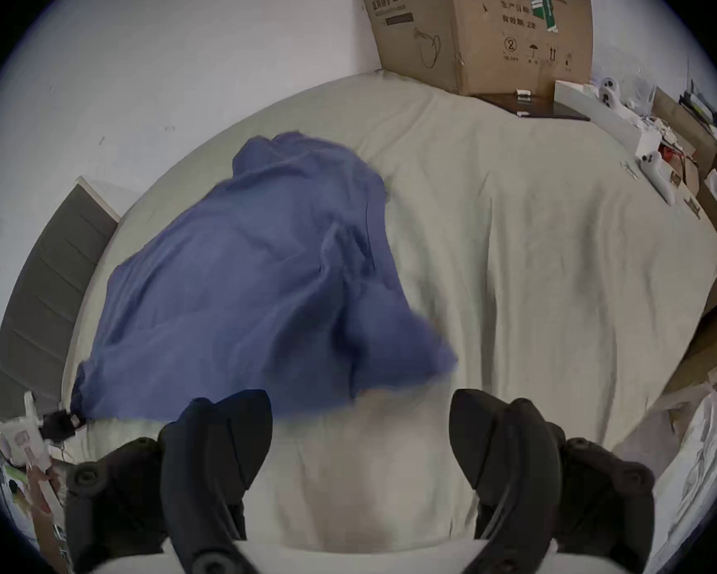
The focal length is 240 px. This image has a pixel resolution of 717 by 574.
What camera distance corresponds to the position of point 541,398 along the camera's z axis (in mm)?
114

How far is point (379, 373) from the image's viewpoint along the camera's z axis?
0.560ft

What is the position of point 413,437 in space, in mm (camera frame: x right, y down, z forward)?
(35, 96, 128)

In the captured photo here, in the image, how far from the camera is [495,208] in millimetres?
197

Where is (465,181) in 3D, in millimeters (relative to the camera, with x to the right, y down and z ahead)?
(117, -115, 225)

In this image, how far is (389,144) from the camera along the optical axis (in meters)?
0.297

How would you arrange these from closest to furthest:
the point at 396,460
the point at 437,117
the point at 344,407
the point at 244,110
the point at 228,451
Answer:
the point at 228,451
the point at 396,460
the point at 344,407
the point at 437,117
the point at 244,110

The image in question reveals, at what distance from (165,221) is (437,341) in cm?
60.0

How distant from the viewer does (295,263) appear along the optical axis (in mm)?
241

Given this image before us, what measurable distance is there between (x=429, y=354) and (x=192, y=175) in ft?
2.435

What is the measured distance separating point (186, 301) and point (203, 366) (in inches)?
4.37

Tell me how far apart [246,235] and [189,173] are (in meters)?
0.541

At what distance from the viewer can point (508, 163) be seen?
0.746 ft

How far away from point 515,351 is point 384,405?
0.098 meters

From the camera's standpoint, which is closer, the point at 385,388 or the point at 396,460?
the point at 396,460

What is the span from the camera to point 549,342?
12.9 cm

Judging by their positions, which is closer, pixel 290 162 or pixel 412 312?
pixel 412 312

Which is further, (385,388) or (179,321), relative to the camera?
(179,321)

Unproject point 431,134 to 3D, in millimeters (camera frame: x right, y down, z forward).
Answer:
(108, -225, 291)

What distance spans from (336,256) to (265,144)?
0.938 ft

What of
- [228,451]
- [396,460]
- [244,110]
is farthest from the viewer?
[244,110]

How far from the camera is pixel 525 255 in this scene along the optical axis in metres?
0.166

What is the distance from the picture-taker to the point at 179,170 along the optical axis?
65.4cm
